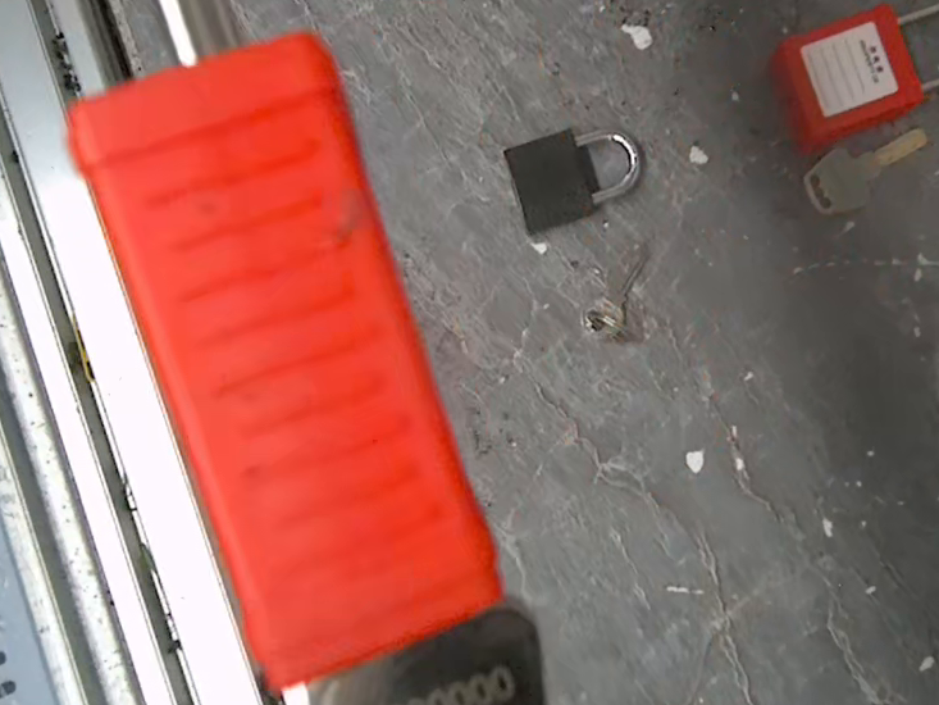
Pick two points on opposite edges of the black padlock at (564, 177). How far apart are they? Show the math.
True size ~ 5.4 cm
Opposite edges: (516, 193), (640, 152)
Size in pixels = sqrt((640 - 516)**2 + (193 - 152)**2) = 131 px
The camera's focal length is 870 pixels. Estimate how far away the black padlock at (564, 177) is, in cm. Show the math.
Depth = focal length * true size / size in pixels = 870 * 5.4 / 131 = 35.9 cm
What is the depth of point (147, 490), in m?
0.332
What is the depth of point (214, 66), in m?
0.066
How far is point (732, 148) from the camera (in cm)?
34.5
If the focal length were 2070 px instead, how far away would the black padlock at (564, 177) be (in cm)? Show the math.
Depth = focal length * true size / size in pixels = 2070 * 5.4 / 131 = 85.3 cm
